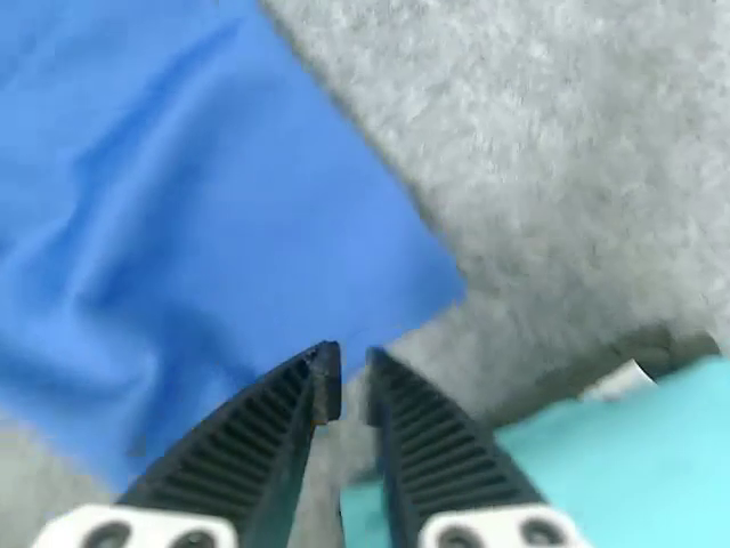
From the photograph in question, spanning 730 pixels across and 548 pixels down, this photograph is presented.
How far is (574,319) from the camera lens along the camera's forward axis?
230 millimetres

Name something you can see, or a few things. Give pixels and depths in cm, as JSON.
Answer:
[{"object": "blue shirt", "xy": [195, 194], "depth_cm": 18.9}, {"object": "teal shirt", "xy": [593, 481], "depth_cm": 18.7}, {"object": "grey carpet-like table covering", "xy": [570, 150], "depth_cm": 21.2}]

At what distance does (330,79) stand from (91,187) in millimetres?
93

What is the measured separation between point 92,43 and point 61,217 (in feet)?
0.197

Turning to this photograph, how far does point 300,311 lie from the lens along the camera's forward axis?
0.207 meters

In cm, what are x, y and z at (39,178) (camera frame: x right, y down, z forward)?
(-11.6, -3.3, 17.8)

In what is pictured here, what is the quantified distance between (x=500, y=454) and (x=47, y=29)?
0.188 metres

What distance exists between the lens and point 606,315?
233 millimetres

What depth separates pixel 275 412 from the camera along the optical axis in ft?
0.349

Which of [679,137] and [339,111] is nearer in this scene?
[339,111]

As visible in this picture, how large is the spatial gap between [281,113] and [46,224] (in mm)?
92

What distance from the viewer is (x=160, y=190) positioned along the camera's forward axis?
0.186m

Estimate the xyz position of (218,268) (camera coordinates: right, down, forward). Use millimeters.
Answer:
(-60, -2, 197)

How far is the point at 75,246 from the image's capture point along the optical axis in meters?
0.186

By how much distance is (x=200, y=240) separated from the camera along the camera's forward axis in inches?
7.60

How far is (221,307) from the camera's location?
0.201 meters

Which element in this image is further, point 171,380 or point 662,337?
point 662,337
